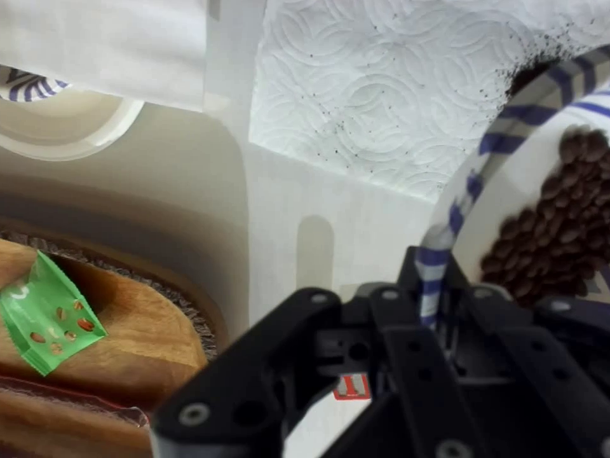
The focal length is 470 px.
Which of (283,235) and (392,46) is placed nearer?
(392,46)

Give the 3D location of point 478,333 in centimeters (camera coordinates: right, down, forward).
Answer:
(4.3, 2.6, 11.2)

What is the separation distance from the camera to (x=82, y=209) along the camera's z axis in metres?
0.410

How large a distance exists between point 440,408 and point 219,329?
0.290m

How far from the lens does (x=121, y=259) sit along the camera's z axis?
1.150 feet

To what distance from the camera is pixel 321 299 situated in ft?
0.411

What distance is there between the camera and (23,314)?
422mm

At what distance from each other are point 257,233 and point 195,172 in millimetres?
66

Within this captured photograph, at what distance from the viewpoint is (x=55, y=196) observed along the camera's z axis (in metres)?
0.413

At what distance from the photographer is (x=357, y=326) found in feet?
0.401

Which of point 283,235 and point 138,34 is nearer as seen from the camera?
point 138,34

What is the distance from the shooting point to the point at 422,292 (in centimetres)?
13.9

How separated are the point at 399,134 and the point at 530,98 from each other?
177 millimetres

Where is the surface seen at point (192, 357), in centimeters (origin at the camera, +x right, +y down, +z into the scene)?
(-9.7, 11.2, 41.5)

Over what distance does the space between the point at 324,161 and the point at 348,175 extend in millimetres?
20

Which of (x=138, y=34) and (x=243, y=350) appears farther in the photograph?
(x=138, y=34)

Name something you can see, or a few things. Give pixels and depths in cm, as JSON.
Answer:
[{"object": "white paper towel", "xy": [370, 102], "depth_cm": 30.7}]

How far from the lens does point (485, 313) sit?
0.115 meters
